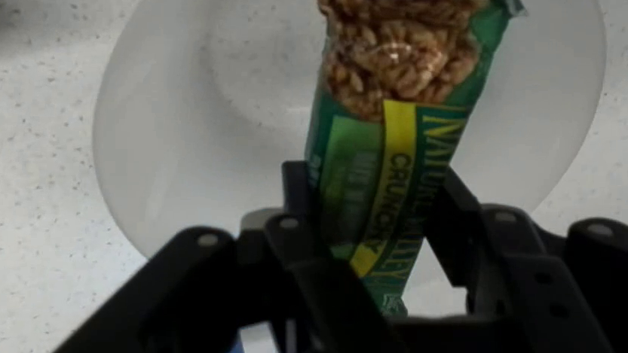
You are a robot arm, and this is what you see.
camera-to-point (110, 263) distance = 36 cm
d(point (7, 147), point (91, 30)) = 9 cm
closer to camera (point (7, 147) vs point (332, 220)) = point (332, 220)
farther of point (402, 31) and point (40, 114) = point (40, 114)
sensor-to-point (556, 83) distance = 24 cm
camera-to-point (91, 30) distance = 25 cm
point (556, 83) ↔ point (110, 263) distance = 28 cm
